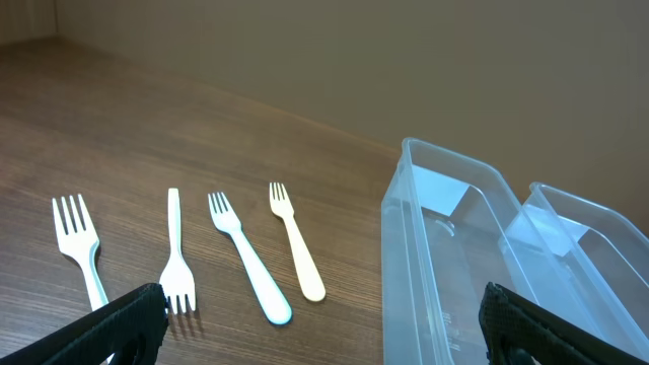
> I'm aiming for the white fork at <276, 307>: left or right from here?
left
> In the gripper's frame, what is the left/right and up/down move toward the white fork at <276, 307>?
41 mm left, 139 mm down
